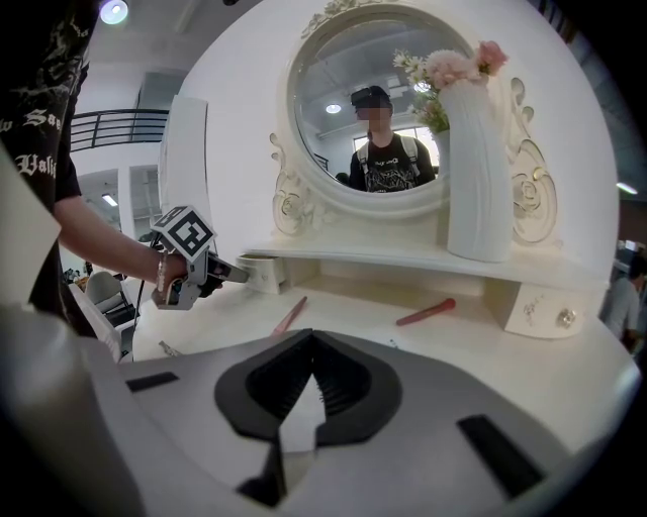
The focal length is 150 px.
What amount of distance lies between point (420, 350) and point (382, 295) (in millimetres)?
132

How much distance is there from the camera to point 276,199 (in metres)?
0.42

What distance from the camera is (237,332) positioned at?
19.7 cm

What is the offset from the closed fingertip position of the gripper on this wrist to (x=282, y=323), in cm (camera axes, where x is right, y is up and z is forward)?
(-4.6, -4.3, 10.2)

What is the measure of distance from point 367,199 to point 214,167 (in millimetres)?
881

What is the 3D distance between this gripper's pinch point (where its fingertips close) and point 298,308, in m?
0.14

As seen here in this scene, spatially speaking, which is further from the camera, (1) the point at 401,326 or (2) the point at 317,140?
(2) the point at 317,140

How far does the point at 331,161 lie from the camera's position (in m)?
0.33

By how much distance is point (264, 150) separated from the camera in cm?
41.7

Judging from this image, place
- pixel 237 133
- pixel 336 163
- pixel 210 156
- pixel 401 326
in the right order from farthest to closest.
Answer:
1. pixel 210 156
2. pixel 237 133
3. pixel 336 163
4. pixel 401 326

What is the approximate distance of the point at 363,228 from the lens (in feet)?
1.02

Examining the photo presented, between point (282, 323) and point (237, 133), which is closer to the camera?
point (282, 323)

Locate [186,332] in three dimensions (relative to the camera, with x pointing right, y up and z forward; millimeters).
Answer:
(-217, -123, 188)

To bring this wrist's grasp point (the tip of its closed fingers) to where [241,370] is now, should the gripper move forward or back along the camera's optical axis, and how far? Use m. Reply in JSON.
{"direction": "back", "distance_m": 0.052}

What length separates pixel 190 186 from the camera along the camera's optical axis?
0.72m

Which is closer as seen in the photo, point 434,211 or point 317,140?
point 434,211

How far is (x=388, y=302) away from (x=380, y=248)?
9.2cm

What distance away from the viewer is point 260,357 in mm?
66

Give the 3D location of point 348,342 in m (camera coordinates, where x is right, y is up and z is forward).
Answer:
(0.017, -0.051, 0.084)

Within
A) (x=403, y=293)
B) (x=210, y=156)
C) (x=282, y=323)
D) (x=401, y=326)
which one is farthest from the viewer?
(x=210, y=156)

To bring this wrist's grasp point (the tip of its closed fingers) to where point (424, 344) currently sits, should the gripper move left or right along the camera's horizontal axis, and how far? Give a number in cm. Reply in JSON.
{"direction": "right", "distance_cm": 13.0}

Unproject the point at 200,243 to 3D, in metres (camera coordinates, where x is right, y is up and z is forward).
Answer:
(-0.180, 0.021, 0.197)

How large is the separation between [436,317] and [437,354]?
72 millimetres

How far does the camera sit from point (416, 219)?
248mm

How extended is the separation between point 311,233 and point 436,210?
0.28m

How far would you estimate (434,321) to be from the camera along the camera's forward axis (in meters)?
0.18

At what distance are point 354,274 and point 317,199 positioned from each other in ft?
0.65
